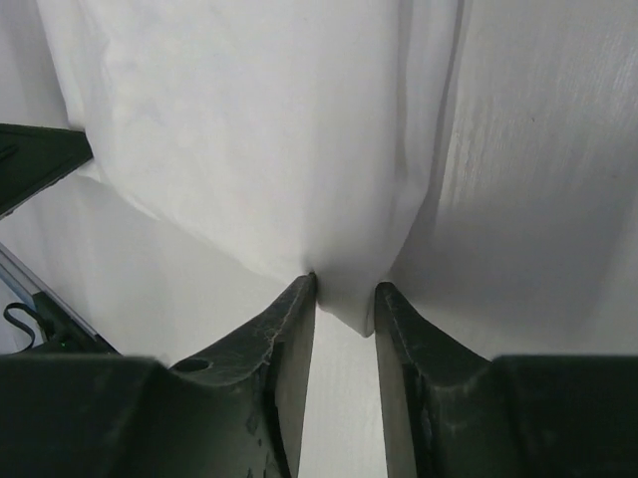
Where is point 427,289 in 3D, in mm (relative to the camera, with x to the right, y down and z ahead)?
(36, 17, 139)

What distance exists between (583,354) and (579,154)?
5.4 centimetres

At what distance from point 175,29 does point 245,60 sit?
0.040 metres

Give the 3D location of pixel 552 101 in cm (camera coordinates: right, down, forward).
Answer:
(5.5, -3.3, 9.7)

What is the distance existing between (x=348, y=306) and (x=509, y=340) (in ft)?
0.188

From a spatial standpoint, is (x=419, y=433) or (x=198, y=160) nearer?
(x=419, y=433)

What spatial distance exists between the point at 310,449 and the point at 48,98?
281 mm

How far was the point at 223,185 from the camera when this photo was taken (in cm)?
18.9

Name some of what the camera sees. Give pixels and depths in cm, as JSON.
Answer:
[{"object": "cloth", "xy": [256, 129], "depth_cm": 16.6}]

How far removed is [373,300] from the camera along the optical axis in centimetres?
15.2

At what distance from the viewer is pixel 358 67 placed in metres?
0.126

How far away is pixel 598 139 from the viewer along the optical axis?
0.306ft

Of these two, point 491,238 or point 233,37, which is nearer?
point 491,238

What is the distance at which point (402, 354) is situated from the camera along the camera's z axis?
3.21 inches

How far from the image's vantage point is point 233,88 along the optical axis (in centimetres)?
16.6

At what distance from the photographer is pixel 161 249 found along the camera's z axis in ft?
0.845

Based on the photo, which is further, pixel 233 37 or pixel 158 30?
pixel 158 30

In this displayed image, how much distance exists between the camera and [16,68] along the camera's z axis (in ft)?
1.059
